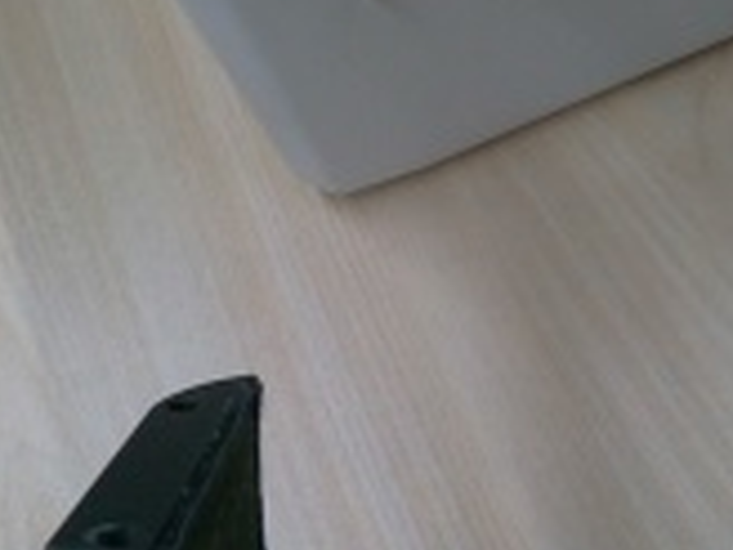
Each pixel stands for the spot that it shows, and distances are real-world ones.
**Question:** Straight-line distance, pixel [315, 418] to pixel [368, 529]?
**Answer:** 1.1 inches.

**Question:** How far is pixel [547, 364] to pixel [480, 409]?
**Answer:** 0.7 inches.

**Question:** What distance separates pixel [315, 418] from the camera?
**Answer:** 8.2 inches.

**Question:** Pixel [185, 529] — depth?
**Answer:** 2.9 inches.

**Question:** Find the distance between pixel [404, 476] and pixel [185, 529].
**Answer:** 5.1 inches.

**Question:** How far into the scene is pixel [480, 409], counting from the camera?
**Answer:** 8.0 inches.

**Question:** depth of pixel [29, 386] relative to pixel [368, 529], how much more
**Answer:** 1.2 inches.

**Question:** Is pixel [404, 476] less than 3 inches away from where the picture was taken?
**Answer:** No.

